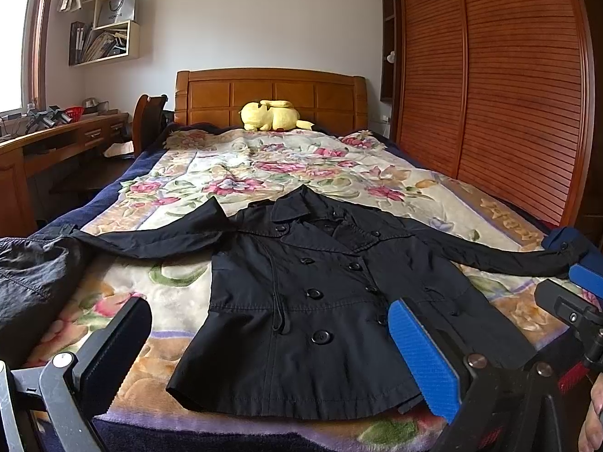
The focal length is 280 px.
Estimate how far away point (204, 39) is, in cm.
171.5
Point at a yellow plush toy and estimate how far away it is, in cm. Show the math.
Position in the image: (271, 115)
Endpoints: (241, 115), (299, 115)
Size in the image = 299 − 241 = 58 px
Real size ≈ 36.6 cm
Depth = focal length × real size ÷ size in the image = 280 × 36.6 ÷ 58 = 176.7 cm
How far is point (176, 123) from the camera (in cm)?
174.4
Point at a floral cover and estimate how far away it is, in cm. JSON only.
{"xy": [238, 166], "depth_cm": 113.7}
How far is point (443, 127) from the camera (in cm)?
117.8
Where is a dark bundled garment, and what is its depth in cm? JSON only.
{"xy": [310, 270], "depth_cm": 47.3}
